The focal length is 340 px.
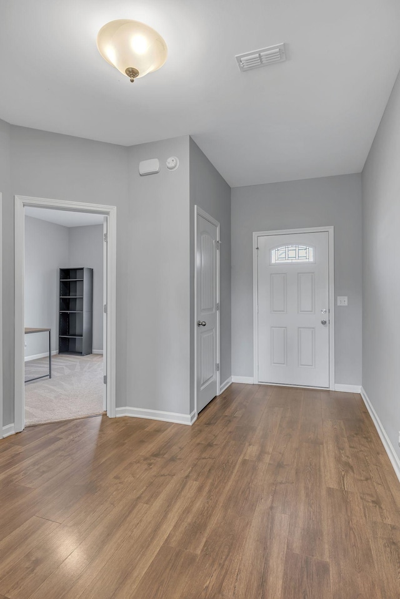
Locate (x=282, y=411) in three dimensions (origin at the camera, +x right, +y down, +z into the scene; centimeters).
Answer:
(86, 116, 349)

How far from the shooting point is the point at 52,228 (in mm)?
7234

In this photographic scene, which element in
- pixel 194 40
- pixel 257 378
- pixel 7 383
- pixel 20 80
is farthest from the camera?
pixel 257 378

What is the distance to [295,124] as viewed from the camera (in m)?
2.98

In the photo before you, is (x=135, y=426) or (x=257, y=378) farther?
(x=257, y=378)

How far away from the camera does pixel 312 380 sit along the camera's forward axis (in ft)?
14.1

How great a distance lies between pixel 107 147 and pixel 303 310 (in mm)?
2971

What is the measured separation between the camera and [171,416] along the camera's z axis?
3.21 meters

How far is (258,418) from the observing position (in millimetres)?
3309

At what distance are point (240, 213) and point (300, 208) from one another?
2.58 feet

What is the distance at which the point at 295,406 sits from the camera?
11.9 feet

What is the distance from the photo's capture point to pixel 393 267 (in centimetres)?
244

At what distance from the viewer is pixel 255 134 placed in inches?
125

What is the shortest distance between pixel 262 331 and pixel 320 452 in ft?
6.87

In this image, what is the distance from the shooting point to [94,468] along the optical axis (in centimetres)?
235

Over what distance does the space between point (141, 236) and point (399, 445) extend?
107 inches

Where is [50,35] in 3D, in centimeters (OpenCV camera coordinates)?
(-86, -151, 192)

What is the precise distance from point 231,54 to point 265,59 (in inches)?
8.8

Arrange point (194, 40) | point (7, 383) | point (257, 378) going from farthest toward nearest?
point (257, 378) > point (7, 383) > point (194, 40)

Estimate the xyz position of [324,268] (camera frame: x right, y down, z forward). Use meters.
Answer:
(1.57, -0.39, 4.27)

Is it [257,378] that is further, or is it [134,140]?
[257,378]

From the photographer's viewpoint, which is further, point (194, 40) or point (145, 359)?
point (145, 359)

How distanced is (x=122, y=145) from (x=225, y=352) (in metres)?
2.70
